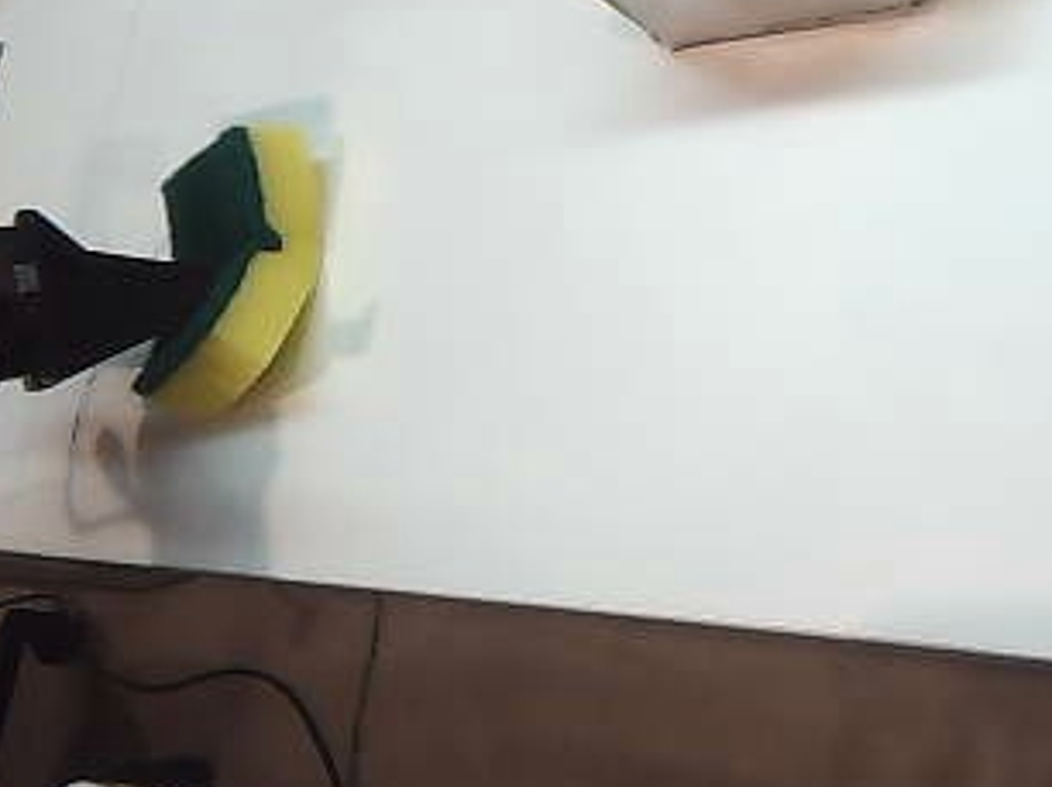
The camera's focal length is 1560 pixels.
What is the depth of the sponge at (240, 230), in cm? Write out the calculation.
True span ≈ 11.4 cm
Edges: (215, 413), (256, 124)
Apparent span = √((256 − 215)² + (413 − 124)²) = 292 px
Distance = focal length × true span ÷ apparent span = 1560 × 11.4 ÷ 292 = 60.9 cm
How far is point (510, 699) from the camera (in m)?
1.612
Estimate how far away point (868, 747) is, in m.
1.335
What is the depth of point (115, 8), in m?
0.757
